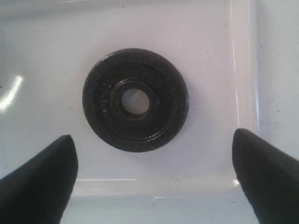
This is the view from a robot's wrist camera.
the plate at pixel [165, 118] grip opening - 9.3cm
viewer distance to the plate at pixel [165, 118] - 19.9cm
